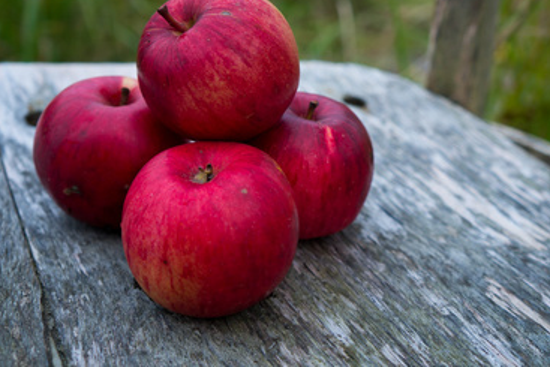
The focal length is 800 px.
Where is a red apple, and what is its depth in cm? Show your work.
Location: (210, 228)
Edge pixels: (149, 295), (272, 159)
Span in pixels = sqrt((272 - 149)^2 + (295 - 159)^2) = 183 px
Real span: about 7.2 cm
Distance from the camera = focal length * real span / span in pixels = 800 * 7.2 / 183 = 31.5 cm
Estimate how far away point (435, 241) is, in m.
0.400
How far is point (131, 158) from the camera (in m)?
0.359
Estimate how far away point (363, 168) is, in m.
0.375
